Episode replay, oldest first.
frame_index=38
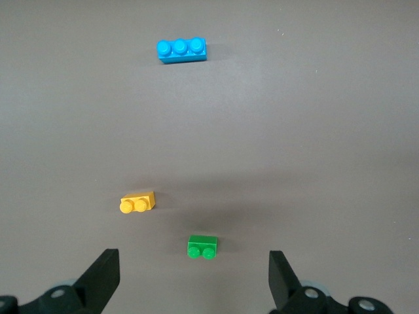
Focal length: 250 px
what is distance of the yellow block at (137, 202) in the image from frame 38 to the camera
Approx. 52 cm.
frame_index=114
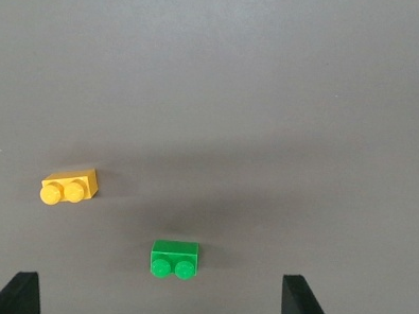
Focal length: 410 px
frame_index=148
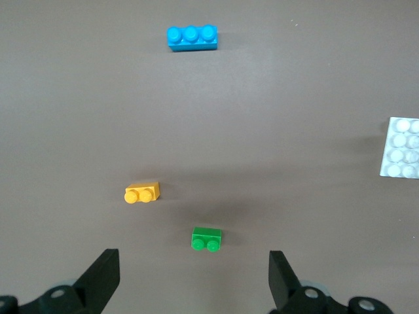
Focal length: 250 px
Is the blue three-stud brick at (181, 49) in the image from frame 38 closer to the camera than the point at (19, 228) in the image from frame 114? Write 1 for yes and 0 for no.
1
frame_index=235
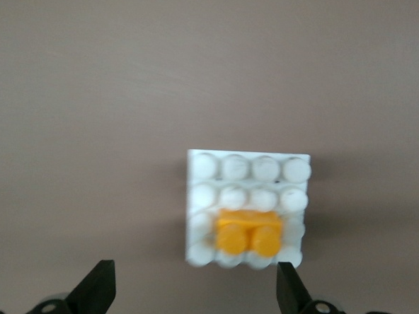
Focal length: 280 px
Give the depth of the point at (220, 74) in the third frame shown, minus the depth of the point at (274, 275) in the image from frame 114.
-8 cm.
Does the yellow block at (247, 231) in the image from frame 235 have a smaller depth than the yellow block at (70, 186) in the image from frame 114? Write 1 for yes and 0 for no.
1
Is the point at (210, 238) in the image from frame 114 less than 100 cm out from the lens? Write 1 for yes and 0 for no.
1
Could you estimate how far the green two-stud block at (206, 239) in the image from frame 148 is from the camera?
Approx. 54 cm.
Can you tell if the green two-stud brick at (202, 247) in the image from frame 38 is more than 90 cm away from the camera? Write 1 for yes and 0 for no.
0
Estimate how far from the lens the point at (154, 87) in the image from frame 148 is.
Approx. 53 cm.
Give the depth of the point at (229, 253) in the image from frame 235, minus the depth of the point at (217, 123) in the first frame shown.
-29 cm.
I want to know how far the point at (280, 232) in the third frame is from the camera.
Approx. 58 cm.
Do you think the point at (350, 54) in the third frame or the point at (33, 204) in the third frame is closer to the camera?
The point at (350, 54) in the third frame.
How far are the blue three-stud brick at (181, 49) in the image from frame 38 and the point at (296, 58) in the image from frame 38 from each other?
Approx. 23 cm.
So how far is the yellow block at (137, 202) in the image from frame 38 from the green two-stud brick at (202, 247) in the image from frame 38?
Approx. 17 cm.
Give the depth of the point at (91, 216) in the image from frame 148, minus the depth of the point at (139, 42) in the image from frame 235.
30 cm.
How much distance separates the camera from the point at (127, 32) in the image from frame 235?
Approx. 29 cm.
